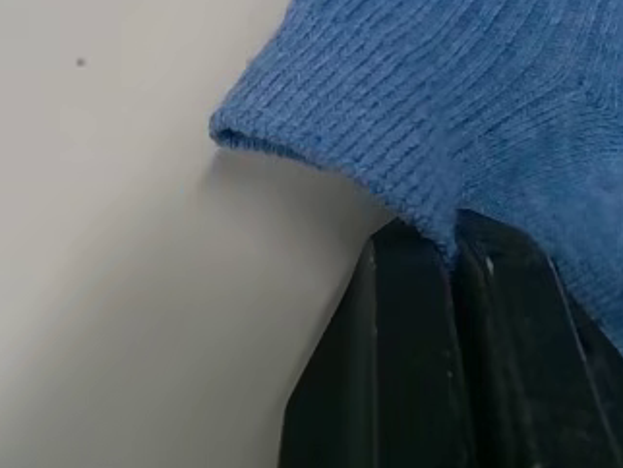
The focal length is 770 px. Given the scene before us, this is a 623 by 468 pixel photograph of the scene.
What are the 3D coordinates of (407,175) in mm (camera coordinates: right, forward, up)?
(10, 82, 6)

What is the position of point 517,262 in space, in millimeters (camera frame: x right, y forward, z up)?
(20, 73, -3)

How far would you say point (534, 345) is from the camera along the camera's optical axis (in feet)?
0.21

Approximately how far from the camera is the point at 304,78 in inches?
3.36

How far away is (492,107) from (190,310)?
0.04 meters

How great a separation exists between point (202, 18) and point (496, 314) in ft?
0.20

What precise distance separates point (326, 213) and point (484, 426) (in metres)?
0.04

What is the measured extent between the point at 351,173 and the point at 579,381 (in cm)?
3.2

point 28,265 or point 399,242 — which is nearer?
point 399,242

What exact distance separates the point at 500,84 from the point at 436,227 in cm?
2.3

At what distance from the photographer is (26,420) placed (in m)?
0.10

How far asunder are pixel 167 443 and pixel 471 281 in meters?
0.04

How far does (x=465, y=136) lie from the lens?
0.09 m

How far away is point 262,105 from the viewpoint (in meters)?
0.09

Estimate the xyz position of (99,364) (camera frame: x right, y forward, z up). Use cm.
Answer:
(-2.6, 9.7, -1.6)

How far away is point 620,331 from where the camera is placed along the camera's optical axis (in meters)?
0.09

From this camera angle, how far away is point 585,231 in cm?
8.8

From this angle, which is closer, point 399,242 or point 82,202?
point 399,242

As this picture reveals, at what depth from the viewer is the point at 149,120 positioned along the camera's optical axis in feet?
0.34

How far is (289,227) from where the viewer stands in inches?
3.74
